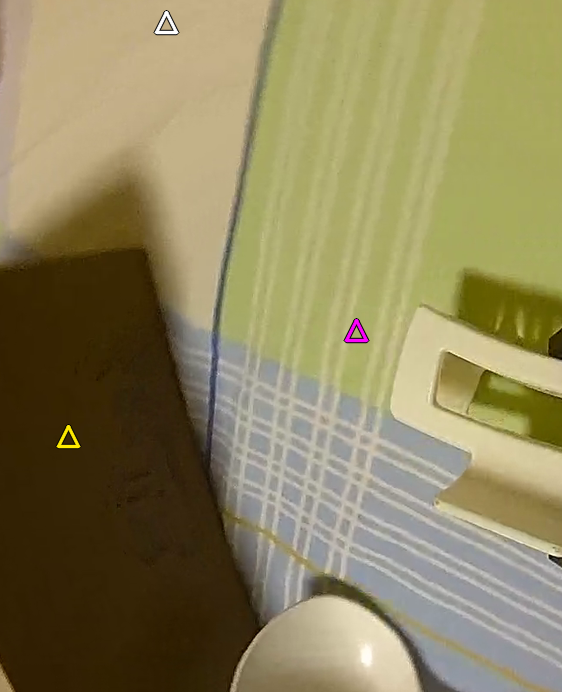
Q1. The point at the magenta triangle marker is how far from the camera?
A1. 22.8 centimeters or so.

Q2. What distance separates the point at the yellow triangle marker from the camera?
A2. Close to 23.1 centimeters.

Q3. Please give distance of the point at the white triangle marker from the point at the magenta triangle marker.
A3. Best guess: 16.1 centimeters.

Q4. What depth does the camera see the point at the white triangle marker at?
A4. It's 25.6 centimeters away.

